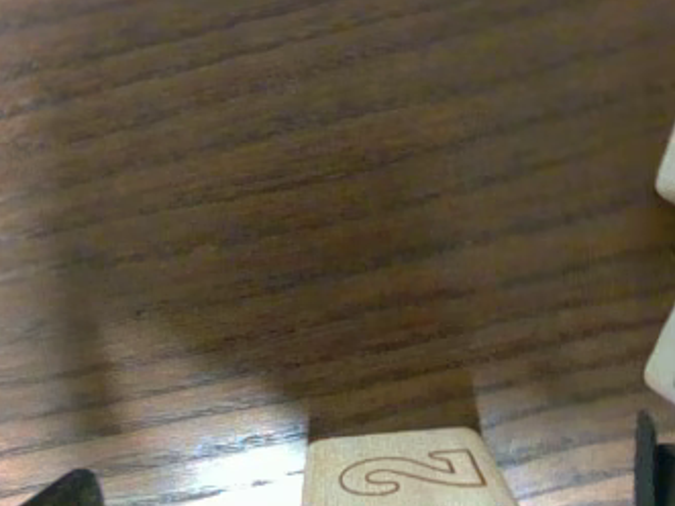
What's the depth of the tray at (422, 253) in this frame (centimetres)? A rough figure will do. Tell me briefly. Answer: I can't see the tray here.
Can the camera see the grained counter right now? Answer: yes
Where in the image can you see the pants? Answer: The camera can't see the pants from here.
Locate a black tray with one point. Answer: I don't see any black tray in this image.
Taking depth into account, what's the distance between the spot at pixel (610, 496) and the spot at pixel (390, 407) (centimetres)? A rough figure will do. Answer in a sentence. Answer: As the crow flies, the spot at pixel (610, 496) to the spot at pixel (390, 407) is 4 cm.
